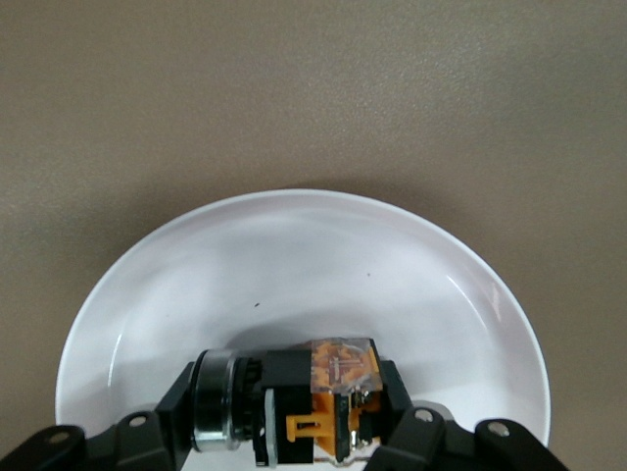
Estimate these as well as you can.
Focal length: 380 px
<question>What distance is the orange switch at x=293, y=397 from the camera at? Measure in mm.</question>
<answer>The camera is 122 mm from the orange switch at x=293, y=397.</answer>
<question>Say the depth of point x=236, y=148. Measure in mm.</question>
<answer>Roughly 141 mm from the viewpoint.</answer>
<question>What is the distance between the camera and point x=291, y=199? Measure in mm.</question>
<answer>It's roughly 131 mm from the lens.</answer>
